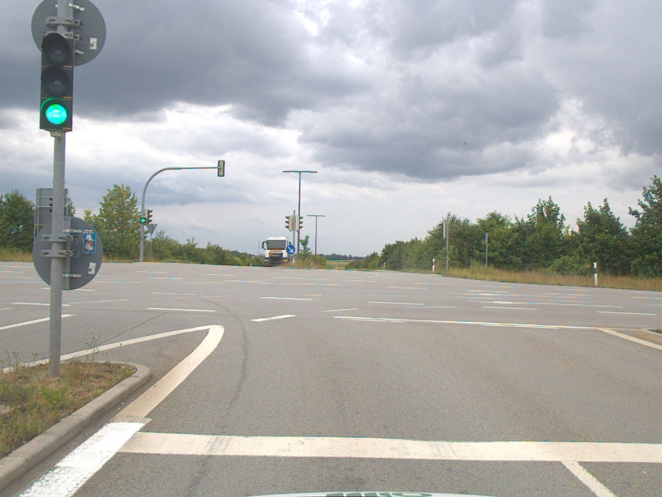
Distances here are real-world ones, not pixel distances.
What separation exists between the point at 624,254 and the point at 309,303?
105 feet

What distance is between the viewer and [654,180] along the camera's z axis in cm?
4305

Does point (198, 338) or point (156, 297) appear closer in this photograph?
point (198, 338)

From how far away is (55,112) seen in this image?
6697 millimetres

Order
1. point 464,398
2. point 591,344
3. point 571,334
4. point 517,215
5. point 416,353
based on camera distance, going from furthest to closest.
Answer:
point 517,215, point 571,334, point 591,344, point 416,353, point 464,398

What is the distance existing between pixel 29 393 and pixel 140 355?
2841 mm

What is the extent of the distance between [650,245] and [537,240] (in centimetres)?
713

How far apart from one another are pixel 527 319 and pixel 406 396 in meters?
8.67

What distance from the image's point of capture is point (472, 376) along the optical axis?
8061 mm

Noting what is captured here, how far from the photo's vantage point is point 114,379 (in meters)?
6.89

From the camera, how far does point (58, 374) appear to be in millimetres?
6893

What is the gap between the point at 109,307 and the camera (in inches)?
565

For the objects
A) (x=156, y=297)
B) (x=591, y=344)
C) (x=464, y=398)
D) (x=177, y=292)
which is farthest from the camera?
(x=177, y=292)

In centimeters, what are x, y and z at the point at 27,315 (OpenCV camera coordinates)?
(-577, 121, 1282)

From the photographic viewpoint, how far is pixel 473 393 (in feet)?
23.5

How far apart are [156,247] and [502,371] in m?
47.0

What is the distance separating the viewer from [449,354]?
976cm

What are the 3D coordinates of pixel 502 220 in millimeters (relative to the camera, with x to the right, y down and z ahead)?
(12978, -1981, 50264)

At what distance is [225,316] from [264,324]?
1468 millimetres

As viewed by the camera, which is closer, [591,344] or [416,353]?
[416,353]

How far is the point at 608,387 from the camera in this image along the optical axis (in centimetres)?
756

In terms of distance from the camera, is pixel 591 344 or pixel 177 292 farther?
pixel 177 292

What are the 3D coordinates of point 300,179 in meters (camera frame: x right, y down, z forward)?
(-2.24, -4.85, 49.03)
